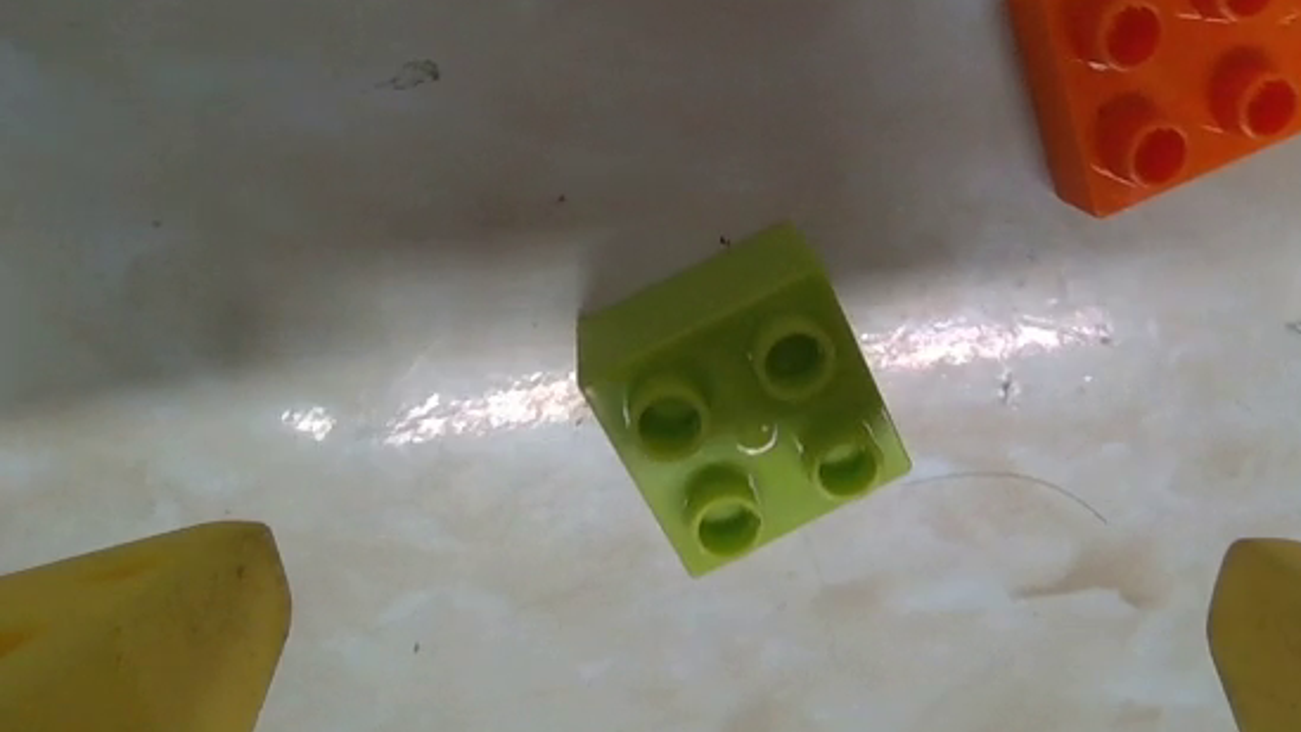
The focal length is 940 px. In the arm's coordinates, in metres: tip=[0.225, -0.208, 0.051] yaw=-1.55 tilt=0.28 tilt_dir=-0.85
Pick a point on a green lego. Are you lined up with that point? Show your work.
Green lego: pixel (742, 399)
Spot straight below the gripper: (718, 485)
Offset right in the image ≈ 0.003 m
Offset up in the image ≈ 0.010 m
Image right, in the arm's axes = (cos(yaw), sin(yaw)) = (cos(-1.55), sin(-1.55)) = (0.021, -1.000)
Image up, in the arm's axes = (-sin(yaw), cos(yaw)) = (1.000, 0.021)
Move = offset right × image right + offset up × image up = 0.003 × (0.021, -1.000) + 0.010 × (1.000, 0.021) = (0.010, -0.003) m
Target = tip + move = (0.225, -0.208) + (0.010, -0.003) = (0.235, -0.211) m
Distance to move = √(0.010² + (-0.003)²) = 0.010 m
Lined up (within 0.02 m)? 0.010 < 0.02, so yes
